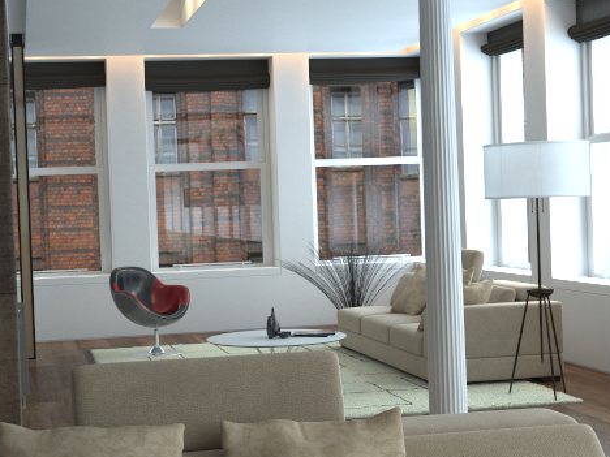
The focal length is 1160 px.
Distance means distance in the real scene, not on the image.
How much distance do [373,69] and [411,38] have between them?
4.79ft

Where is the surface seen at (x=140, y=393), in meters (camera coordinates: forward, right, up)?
(3.26, -0.47, -0.47)

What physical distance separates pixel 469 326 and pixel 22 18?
461 centimetres

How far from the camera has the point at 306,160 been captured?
41.9 feet

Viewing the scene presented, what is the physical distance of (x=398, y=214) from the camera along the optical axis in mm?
13379

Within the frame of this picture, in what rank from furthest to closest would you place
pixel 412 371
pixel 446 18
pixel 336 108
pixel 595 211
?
pixel 336 108
pixel 595 211
pixel 412 371
pixel 446 18

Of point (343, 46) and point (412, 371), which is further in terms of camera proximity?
point (343, 46)

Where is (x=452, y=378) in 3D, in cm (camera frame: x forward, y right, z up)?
(566, 71, -72)

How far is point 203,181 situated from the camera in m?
12.8

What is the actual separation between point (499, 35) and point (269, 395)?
337 inches

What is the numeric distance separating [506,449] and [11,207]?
292cm

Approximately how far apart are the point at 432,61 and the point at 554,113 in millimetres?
4422

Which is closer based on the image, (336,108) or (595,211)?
(595,211)

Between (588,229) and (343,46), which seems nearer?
(588,229)

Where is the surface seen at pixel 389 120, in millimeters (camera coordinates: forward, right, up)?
(13377, 957, 1242)

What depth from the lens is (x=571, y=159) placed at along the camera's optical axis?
7.66m

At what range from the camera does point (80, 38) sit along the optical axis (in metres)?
10.7

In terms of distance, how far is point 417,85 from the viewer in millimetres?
13447

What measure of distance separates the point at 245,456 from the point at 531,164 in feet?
15.9

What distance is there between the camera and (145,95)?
12653 millimetres

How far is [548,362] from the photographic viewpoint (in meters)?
8.58

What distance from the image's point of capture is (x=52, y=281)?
477 inches

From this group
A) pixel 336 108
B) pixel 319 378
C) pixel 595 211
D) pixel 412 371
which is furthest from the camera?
pixel 336 108
